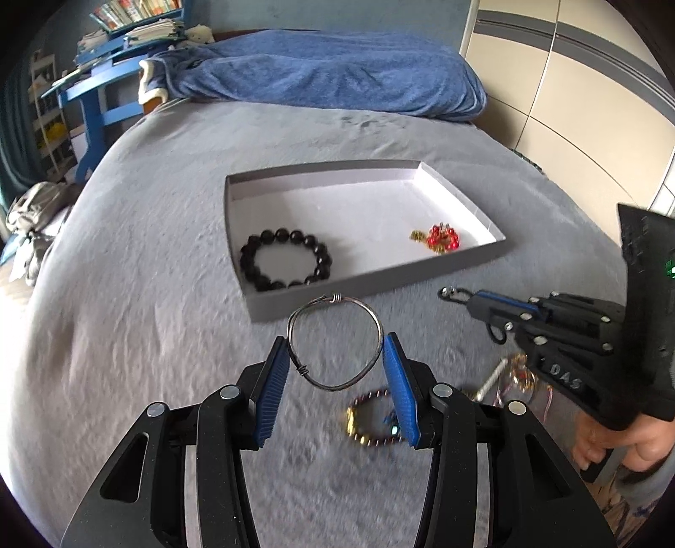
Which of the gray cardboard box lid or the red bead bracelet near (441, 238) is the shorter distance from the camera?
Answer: the red bead bracelet
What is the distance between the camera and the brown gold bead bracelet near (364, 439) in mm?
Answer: 145 millimetres
